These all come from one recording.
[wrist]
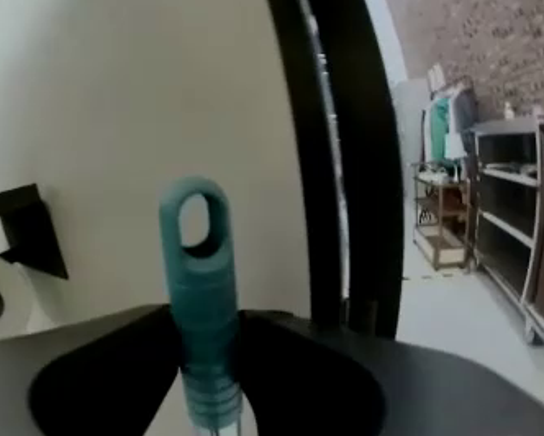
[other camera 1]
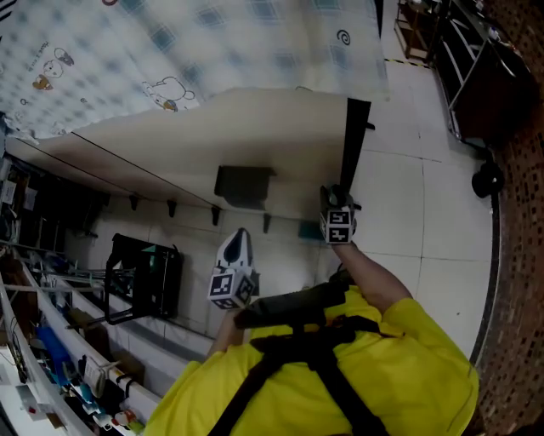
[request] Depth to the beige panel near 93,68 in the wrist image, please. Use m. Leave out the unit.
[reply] 0.114
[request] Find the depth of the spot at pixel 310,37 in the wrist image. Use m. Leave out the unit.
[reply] 0.085
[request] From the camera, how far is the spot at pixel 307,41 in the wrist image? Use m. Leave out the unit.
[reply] 0.085
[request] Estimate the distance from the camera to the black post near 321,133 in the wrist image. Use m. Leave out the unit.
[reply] 0.092
